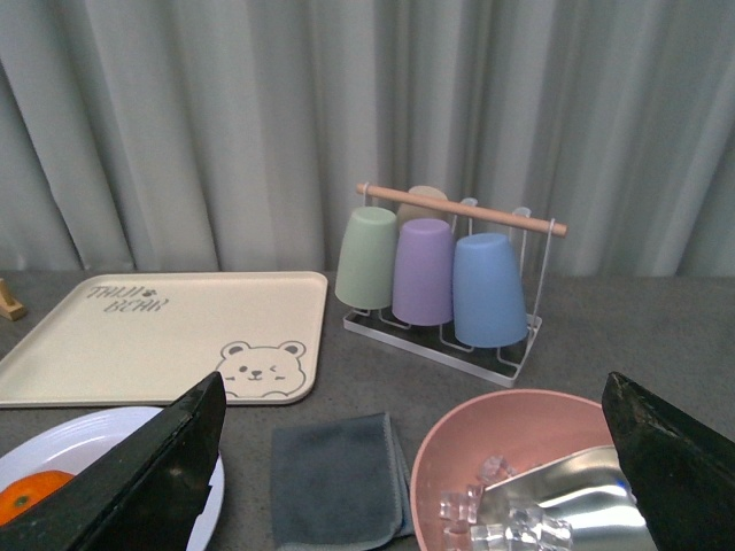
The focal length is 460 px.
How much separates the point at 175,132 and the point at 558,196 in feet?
1.899

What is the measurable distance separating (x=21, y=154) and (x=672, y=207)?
963 millimetres

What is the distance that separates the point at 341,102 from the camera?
634 mm

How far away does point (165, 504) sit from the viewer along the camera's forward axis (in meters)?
0.076

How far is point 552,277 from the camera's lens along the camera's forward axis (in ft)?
2.372

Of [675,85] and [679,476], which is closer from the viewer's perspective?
[679,476]

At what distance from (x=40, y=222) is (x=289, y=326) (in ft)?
1.497

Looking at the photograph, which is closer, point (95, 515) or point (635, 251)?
point (95, 515)

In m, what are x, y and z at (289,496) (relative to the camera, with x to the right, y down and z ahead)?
(-0.067, 0.186, 0.393)

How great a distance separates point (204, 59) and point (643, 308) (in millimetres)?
689

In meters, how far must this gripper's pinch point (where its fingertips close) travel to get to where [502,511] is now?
0.289

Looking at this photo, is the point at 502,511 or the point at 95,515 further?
the point at 502,511

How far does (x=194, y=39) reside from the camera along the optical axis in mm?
587

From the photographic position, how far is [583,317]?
0.625 metres

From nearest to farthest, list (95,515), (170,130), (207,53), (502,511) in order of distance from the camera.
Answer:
(95,515) < (502,511) < (207,53) < (170,130)

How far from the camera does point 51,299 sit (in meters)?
0.691

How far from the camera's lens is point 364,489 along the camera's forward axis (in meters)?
0.395

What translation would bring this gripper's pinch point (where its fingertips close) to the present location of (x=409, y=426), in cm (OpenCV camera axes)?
(3.4, 12.6, 36.6)

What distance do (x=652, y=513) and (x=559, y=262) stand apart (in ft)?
2.355

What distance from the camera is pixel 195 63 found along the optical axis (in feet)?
1.981

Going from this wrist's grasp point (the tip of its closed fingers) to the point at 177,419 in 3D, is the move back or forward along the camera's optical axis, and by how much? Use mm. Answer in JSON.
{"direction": "back", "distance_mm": 20}

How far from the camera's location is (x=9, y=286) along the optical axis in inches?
28.68

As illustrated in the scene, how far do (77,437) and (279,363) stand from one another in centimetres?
21.4

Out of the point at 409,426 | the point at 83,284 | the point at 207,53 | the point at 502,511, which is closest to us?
the point at 502,511

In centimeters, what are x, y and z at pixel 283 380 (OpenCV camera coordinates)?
(-9.7, 11.4, 52.4)

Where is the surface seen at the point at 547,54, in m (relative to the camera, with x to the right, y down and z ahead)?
(0.231, -0.293, 0.584)

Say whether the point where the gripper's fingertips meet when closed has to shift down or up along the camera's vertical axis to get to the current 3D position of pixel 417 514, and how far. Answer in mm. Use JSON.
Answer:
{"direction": "down", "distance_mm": 123}
